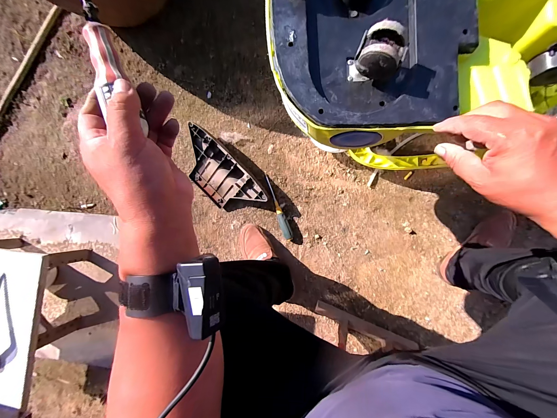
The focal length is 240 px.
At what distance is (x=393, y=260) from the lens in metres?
0.728

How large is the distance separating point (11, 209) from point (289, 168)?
896 millimetres

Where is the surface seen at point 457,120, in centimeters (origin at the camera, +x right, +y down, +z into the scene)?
(19.7, -9.7, 25.8)

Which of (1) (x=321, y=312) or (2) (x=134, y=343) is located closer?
(2) (x=134, y=343)

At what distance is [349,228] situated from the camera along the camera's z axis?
74.3cm

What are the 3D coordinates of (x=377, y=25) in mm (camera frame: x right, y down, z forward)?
(119, -220, 281)

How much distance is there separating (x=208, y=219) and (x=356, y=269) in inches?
19.80

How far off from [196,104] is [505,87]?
0.759 metres

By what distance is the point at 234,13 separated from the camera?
2.439 feet

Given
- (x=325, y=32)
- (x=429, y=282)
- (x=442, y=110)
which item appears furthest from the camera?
(x=429, y=282)

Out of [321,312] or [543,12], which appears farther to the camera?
[321,312]

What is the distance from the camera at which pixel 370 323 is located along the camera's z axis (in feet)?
2.271

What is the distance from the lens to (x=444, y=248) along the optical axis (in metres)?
0.694

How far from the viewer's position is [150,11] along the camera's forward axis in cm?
76.6

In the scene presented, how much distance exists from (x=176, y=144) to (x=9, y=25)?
2.104 ft

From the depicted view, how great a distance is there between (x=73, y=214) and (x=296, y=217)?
0.702 metres

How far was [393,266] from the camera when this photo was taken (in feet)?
2.389

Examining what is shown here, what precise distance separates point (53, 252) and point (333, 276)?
0.903m

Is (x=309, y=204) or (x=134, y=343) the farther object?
(x=309, y=204)

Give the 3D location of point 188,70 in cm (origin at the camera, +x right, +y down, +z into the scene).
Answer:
(-29.5, -45.5, 77.5)

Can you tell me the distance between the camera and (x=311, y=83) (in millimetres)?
329

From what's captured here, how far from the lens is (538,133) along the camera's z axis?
20.9 cm

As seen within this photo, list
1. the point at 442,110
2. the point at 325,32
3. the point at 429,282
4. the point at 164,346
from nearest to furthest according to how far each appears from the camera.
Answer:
the point at 164,346 < the point at 442,110 < the point at 325,32 < the point at 429,282
